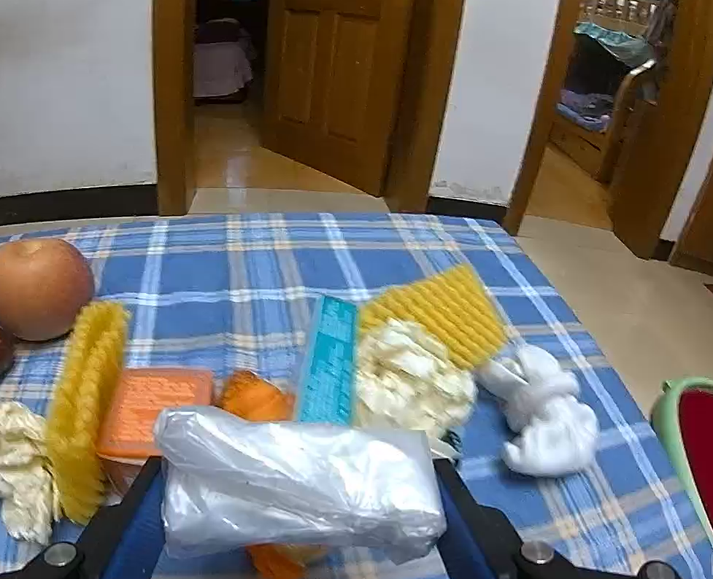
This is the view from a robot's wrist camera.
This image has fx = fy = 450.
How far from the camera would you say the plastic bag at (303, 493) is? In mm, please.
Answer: 87mm
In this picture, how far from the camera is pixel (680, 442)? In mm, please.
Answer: 260mm
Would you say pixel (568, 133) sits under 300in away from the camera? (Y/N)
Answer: Y
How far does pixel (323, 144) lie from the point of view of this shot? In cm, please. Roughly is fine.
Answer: 200cm
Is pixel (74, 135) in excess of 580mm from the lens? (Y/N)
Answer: Y
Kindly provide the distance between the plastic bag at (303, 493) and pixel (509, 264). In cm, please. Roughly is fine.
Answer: 36cm
